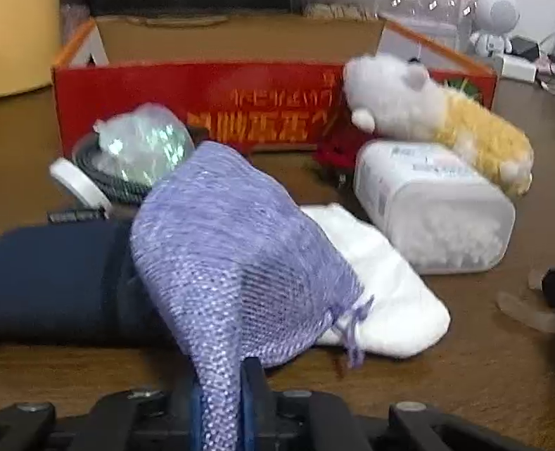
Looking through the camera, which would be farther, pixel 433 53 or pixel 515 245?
pixel 433 53

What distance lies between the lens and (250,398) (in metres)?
0.112

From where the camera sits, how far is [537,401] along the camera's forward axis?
0.190 m

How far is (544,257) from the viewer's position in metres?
0.285

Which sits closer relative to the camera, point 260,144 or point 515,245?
point 515,245

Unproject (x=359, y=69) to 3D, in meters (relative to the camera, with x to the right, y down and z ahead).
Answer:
(0.051, -0.094, 0.305)

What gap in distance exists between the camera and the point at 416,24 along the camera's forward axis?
66.8 centimetres

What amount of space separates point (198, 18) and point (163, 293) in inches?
17.38

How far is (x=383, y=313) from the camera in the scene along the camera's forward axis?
0.681 feet

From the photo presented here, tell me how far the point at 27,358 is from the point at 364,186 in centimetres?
19.5

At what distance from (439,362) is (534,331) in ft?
0.198

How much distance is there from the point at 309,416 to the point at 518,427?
12.7 centimetres

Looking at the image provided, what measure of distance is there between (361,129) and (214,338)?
0.206 m

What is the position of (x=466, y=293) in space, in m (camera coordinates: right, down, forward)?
(0.095, 0.033, 0.248)

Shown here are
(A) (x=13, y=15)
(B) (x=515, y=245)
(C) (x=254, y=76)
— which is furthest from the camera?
(A) (x=13, y=15)

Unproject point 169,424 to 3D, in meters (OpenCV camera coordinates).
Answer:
(-0.021, 0.039, 0.096)

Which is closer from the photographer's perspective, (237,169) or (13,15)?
(237,169)

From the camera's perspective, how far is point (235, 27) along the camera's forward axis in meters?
0.529

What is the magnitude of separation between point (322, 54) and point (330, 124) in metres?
0.229

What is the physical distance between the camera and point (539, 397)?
0.628ft

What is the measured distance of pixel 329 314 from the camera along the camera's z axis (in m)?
0.192

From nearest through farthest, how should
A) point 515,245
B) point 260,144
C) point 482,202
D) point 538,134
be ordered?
point 482,202
point 515,245
point 260,144
point 538,134

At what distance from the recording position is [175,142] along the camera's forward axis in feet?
0.886
